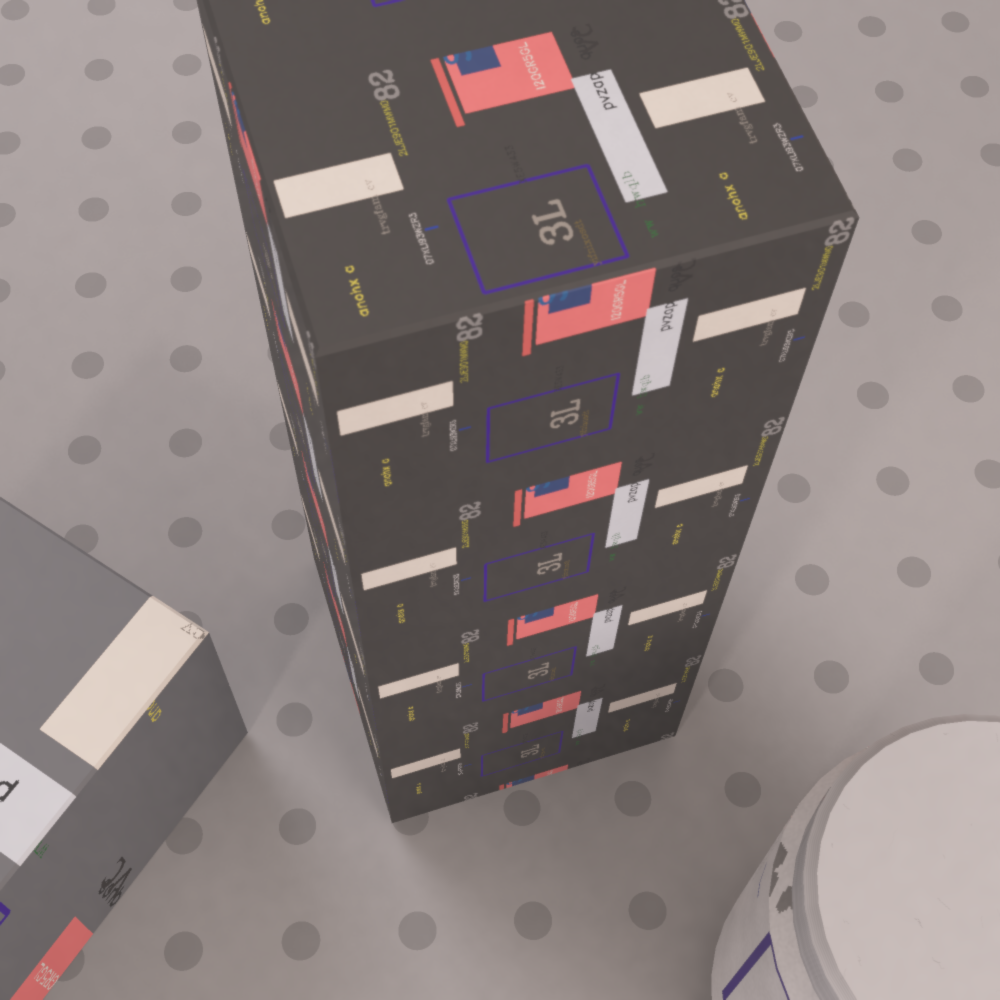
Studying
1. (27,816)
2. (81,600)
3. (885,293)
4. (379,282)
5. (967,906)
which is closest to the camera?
(379,282)

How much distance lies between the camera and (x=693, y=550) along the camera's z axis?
0.284 metres

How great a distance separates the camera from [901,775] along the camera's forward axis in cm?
27.6

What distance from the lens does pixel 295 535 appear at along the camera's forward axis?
1.348 ft

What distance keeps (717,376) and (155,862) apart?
21.0 centimetres

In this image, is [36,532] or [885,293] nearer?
[36,532]

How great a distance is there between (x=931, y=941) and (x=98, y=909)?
7.49 inches

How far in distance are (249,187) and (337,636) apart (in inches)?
7.09

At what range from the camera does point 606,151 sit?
8.12 inches

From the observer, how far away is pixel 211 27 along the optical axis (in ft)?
0.709

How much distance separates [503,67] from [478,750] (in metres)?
0.177

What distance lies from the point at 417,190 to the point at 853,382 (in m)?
0.258

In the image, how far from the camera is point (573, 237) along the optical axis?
0.200 meters

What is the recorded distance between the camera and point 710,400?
0.770 feet

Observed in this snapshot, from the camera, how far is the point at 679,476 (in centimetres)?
25.5

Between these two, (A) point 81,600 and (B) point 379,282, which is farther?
(A) point 81,600

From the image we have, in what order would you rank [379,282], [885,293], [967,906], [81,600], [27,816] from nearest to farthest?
[379,282] → [967,906] → [27,816] → [81,600] → [885,293]

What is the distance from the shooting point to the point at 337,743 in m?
0.385

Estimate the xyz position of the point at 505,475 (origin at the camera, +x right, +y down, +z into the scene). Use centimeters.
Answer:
(0.1, -0.4, 23.5)

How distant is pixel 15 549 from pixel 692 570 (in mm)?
147

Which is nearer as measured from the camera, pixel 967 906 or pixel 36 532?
pixel 967 906

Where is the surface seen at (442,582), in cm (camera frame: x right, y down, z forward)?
(-1.0, 1.4, 26.2)

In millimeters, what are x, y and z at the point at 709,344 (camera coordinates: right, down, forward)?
(30, -22, 220)
